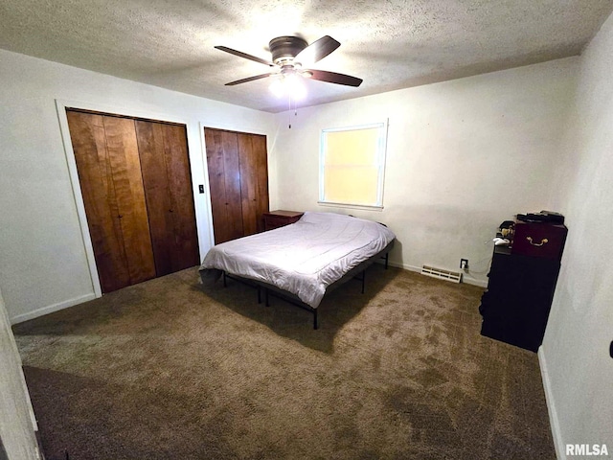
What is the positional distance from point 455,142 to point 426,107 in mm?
558

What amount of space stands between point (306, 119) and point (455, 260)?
3.05 m

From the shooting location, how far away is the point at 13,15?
1.61 meters

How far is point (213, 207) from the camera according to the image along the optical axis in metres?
3.87

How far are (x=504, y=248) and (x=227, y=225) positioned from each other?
3.60 metres

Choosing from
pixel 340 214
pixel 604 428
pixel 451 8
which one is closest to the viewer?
pixel 604 428

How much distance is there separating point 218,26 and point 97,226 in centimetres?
242

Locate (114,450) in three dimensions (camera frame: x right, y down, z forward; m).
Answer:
(-0.99, 1.14, 1.29)

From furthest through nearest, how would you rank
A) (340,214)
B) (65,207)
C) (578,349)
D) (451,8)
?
(340,214), (65,207), (451,8), (578,349)

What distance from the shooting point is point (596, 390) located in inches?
40.5

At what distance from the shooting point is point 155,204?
3.22m

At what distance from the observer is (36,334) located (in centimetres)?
218

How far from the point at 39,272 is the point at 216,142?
2.52 metres

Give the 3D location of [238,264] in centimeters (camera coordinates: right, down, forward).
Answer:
(-68, 35, 253)

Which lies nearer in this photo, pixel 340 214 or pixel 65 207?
pixel 65 207

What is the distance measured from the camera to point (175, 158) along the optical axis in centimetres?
335

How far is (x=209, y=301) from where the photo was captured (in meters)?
2.73

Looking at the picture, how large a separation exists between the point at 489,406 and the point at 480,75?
3092 mm

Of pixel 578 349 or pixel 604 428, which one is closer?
pixel 604 428

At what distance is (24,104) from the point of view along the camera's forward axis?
7.27 ft

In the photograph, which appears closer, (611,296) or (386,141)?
(611,296)

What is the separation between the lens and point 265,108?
4.16 m

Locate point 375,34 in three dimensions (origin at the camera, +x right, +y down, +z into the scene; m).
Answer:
(0.52, -1.47, 1.88)
